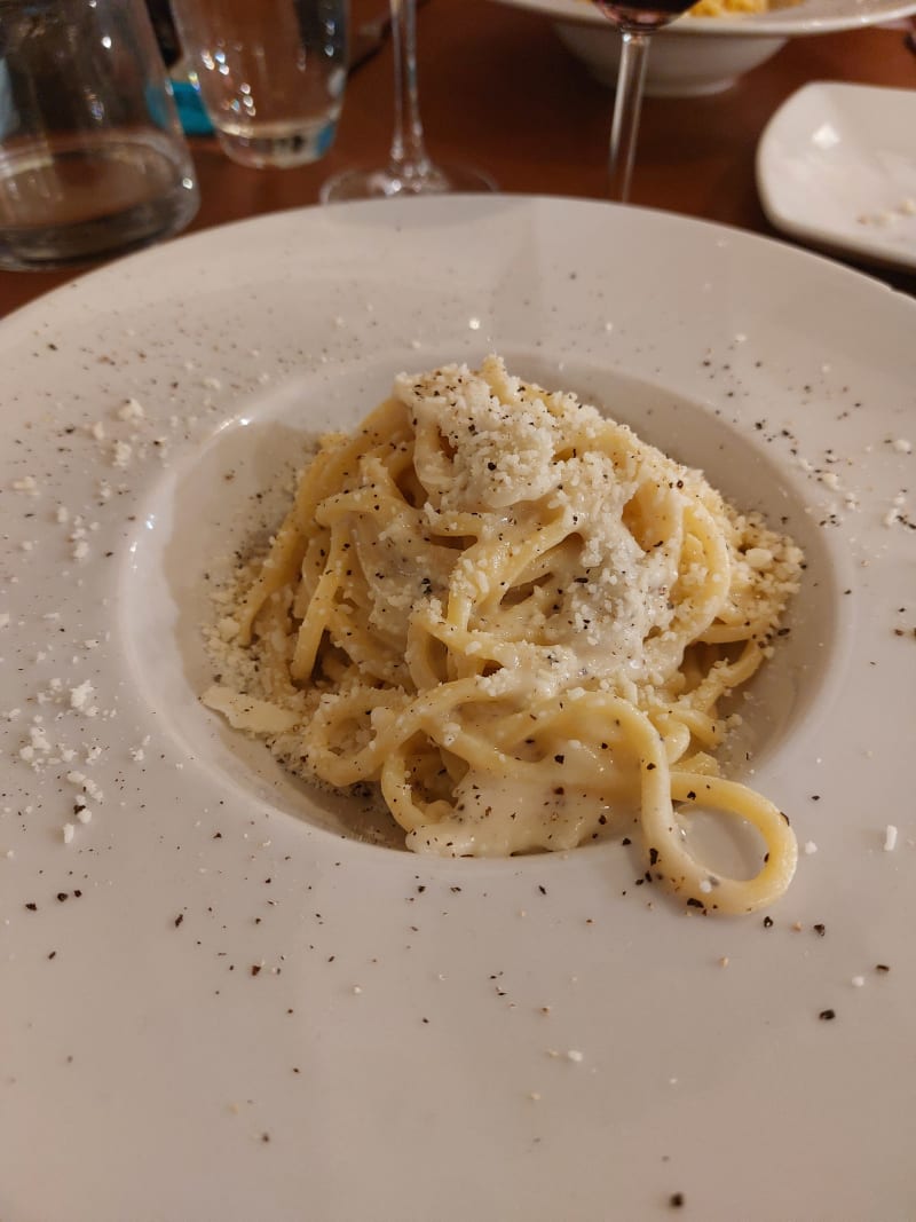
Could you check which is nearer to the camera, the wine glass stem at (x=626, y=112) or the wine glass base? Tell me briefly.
Should be the wine glass stem.
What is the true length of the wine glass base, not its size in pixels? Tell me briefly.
Looks like 7.4 cm.
